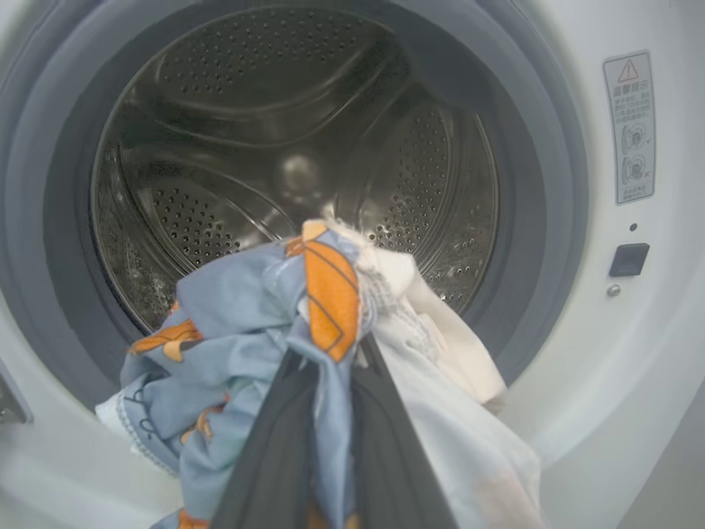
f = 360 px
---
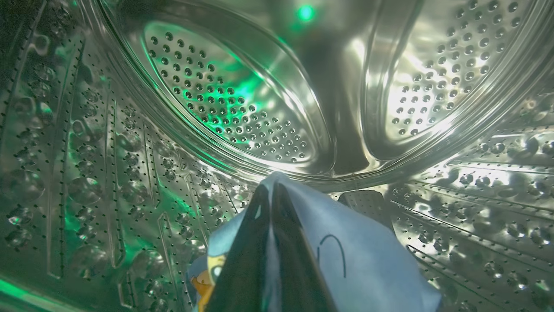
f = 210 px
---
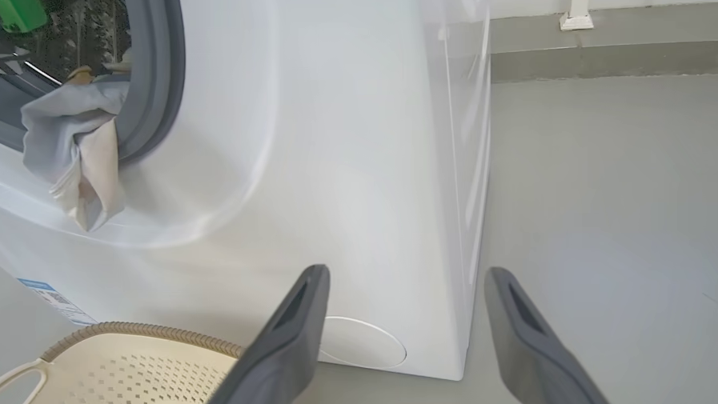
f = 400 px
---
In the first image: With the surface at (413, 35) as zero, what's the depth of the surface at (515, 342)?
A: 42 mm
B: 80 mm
B
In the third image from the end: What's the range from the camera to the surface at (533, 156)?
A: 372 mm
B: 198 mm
B
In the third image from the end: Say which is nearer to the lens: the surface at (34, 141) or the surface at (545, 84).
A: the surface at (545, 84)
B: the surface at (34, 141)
B
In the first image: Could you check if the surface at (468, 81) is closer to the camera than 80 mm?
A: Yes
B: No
B
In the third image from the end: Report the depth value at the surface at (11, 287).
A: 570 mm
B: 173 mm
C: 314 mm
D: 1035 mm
B
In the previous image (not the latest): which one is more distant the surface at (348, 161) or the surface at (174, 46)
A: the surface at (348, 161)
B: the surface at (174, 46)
A
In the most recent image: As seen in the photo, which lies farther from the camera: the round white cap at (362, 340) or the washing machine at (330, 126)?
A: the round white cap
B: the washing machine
A
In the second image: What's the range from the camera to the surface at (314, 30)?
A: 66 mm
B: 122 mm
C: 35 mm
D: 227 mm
D
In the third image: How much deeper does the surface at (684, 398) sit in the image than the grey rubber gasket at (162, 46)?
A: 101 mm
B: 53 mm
A
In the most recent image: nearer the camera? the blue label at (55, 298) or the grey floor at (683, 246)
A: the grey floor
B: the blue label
A
